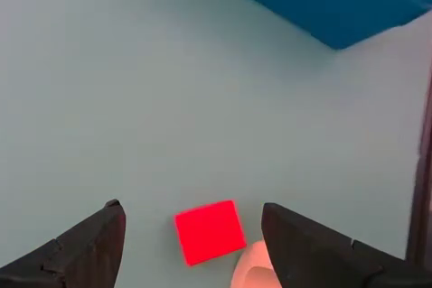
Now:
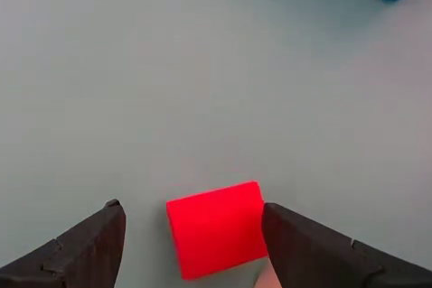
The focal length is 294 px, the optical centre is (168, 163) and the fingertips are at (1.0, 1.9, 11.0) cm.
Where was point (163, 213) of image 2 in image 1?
[169, 222]
